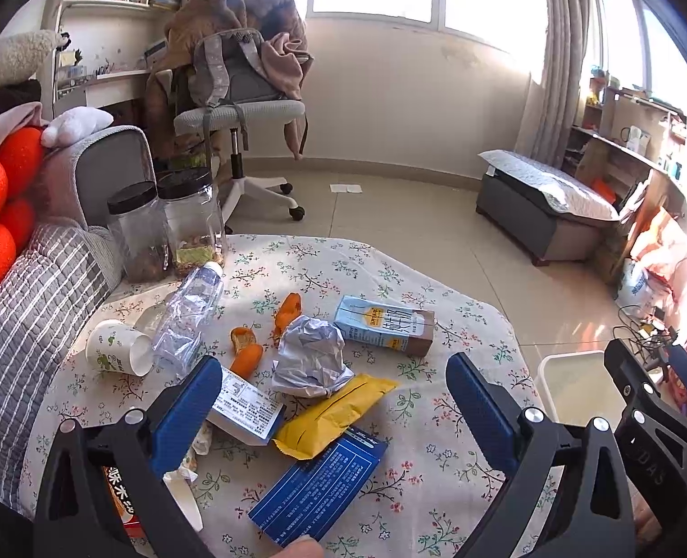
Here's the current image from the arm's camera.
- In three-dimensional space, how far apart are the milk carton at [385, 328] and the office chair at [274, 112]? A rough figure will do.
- Approximately 84 centimetres.
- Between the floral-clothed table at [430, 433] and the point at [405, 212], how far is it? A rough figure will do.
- Approximately 116 centimetres.
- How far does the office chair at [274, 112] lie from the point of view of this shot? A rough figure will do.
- Approximately 80 centimetres.
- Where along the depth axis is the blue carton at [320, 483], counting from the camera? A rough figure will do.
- Approximately 17 centimetres.
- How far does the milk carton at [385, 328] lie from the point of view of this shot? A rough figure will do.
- Approximately 31 centimetres.
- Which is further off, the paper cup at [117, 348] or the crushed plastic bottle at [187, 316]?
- The crushed plastic bottle.
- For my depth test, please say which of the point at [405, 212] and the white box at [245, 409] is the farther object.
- The point at [405, 212].
